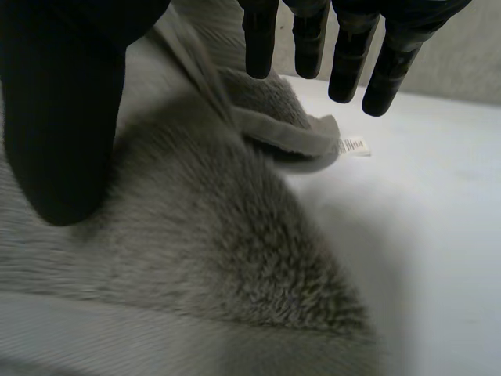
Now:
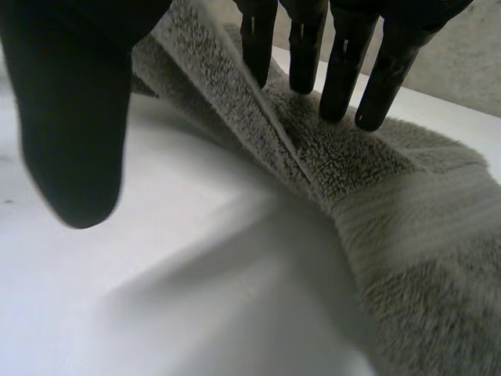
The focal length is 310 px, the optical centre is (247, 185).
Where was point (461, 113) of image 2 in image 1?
[459, 109]
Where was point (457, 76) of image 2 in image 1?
[446, 71]
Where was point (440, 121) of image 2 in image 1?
[438, 121]
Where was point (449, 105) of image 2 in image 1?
[444, 102]
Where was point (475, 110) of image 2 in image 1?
[472, 103]
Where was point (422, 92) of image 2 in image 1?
[412, 93]
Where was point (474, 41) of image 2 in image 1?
[457, 33]
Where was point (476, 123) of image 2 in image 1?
[477, 117]
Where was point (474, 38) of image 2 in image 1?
[457, 30]
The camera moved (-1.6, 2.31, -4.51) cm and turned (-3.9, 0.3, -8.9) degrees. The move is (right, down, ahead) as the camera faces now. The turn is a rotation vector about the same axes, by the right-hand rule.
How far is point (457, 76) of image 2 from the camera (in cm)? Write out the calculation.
Same point in image 1: (446, 71)
Lens distortion: small
Corrected for the turn = (446, 71) rotated by (3.9, -0.3, 8.9) degrees = (466, 80)
Disparity in x = 466 - 457 = 9 px, too small to triangulate
Depth ≈ 56.9 cm
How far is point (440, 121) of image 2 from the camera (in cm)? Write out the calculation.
Same point in image 1: (438, 121)
Lens distortion: small
Corrected for the turn = (438, 121) rotated by (3.9, -0.3, 8.9) degrees = (448, 130)
Disparity in y = 130 - 121 = 9 px, too small to triangulate
Depth ≈ 51.4 cm
